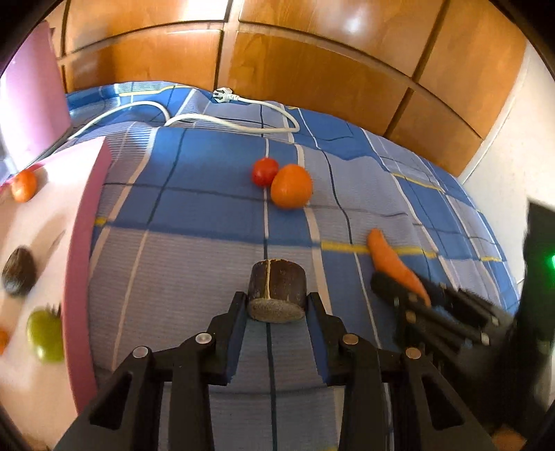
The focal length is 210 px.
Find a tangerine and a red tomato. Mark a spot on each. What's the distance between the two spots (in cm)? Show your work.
Tangerine: pixel (291, 185), depth ≈ 16.6 cm
Red tomato: pixel (264, 169), depth ≈ 18.7 cm
Difference across the image ≈ 3.1 cm
Depth difference = 18.7 - 16.6 = 2.1 cm
Total distance = √(difference across the image² + depth difference²) = √(3.1² + 2.1²) = 3.7 cm
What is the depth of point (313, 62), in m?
0.279
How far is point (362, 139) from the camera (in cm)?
32.6
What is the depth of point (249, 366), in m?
0.103
